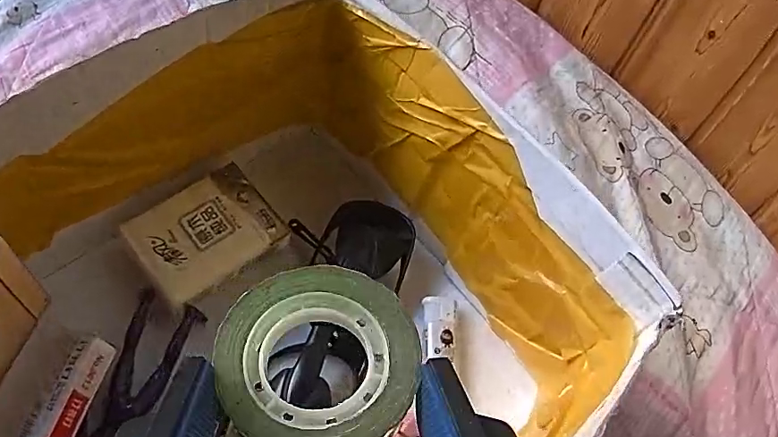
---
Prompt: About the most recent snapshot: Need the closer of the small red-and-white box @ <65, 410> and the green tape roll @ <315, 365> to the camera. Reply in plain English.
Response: The green tape roll is closest.

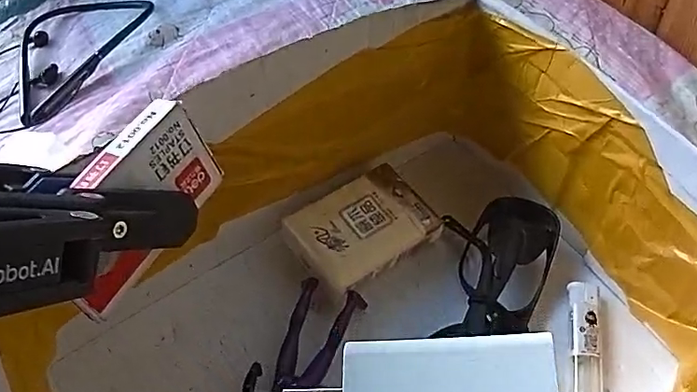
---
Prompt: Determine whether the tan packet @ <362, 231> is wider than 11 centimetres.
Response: no

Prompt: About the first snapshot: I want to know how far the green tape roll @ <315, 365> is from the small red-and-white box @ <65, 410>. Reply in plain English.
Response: Looks like 13.4 centimetres.

